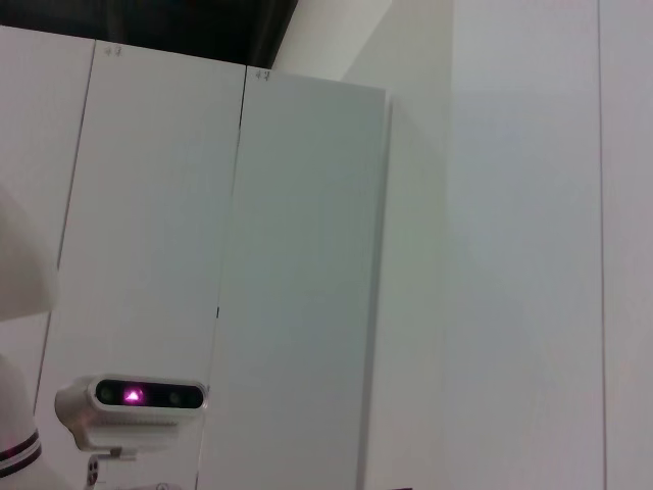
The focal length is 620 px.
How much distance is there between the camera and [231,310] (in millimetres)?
1438

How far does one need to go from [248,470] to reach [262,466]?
3.2cm

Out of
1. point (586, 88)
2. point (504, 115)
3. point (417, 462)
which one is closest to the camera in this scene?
point (586, 88)

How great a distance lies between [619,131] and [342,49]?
1479 millimetres

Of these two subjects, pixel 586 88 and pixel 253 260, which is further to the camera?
pixel 253 260

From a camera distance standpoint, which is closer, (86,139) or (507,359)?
(507,359)

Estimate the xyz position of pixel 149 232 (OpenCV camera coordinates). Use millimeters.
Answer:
(-427, -35, 1437)

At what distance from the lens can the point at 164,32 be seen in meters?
3.888

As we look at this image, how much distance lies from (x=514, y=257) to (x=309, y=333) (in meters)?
0.672

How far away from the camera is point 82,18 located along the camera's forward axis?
3873 mm

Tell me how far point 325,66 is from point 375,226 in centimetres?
96.6

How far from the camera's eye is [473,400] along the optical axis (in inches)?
37.95

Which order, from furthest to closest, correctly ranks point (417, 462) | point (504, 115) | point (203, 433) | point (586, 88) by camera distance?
1. point (203, 433)
2. point (417, 462)
3. point (504, 115)
4. point (586, 88)

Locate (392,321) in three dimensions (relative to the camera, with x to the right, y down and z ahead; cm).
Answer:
(13.1, 16.4, 137.6)

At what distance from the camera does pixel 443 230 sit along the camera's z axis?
1.174 meters

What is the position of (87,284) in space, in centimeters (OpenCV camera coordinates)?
(-55.2, 8.3, 139.5)

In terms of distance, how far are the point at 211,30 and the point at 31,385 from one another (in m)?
3.015

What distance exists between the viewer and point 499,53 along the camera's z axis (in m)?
0.990

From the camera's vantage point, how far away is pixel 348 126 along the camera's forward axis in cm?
156.1

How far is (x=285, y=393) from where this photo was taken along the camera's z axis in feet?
4.683

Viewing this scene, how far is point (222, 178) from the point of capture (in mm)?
1487

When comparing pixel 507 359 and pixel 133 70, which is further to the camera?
pixel 133 70

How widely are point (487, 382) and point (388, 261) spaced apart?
55.7 cm
